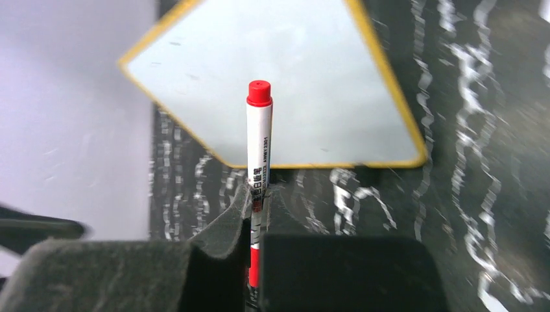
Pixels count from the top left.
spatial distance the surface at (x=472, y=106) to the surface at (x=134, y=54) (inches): 13.3
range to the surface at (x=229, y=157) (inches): 16.6
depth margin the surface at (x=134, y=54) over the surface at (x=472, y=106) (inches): 2.3
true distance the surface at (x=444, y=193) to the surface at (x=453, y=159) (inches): 1.2
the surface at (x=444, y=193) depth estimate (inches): 10.1
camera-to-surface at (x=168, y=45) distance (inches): 10.5
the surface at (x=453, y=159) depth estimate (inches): 10.0
